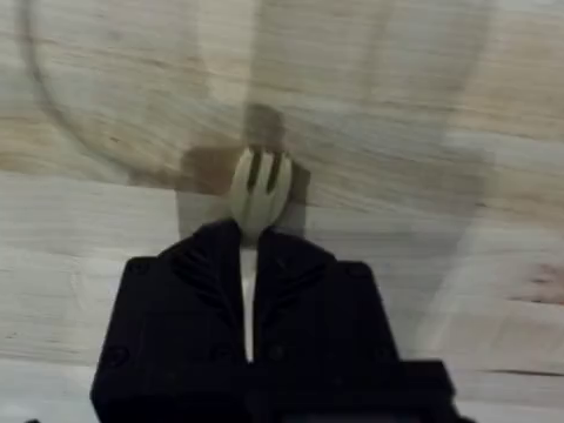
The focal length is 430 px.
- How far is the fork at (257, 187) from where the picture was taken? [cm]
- About 20 centimeters
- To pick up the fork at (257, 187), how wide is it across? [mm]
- About 28 millimeters
